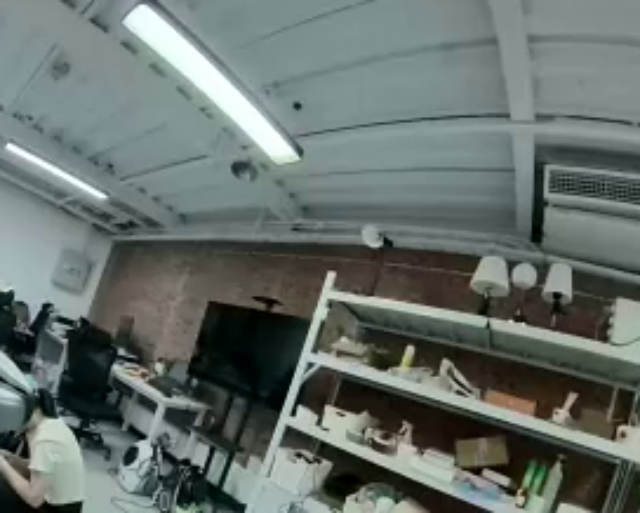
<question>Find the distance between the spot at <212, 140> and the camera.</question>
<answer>8.5 ft or so.</answer>
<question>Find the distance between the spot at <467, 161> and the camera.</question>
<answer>7.5 ft or so.</answer>
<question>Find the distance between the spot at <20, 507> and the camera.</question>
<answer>2.7 ft or so.</answer>
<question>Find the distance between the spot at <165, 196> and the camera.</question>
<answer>12.8 ft or so.</answer>
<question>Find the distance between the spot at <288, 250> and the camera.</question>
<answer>10.9 ft or so.</answer>
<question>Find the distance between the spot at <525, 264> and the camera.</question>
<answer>6.0 ft or so.</answer>
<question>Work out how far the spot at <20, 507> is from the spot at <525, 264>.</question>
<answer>Close to 8.6 ft.</answer>
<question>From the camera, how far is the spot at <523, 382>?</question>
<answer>Close to 6.7 ft.</answer>
